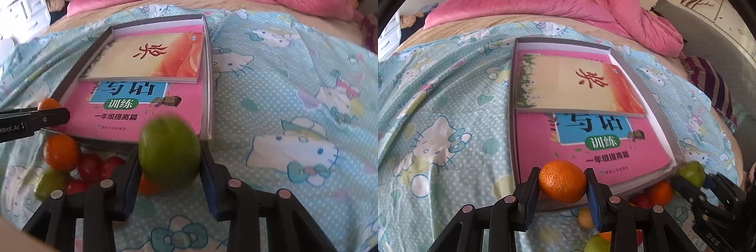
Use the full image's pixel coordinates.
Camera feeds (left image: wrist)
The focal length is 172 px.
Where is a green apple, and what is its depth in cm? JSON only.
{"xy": [170, 151], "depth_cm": 9.2}
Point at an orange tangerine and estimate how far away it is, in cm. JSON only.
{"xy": [61, 152], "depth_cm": 13.2}
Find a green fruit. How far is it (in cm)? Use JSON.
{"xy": [48, 183], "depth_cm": 12.3}
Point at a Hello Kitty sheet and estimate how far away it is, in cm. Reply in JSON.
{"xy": [299, 106], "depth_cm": 17.1}
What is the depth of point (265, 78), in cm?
20.2
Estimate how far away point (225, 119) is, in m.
0.18
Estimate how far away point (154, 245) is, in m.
0.10
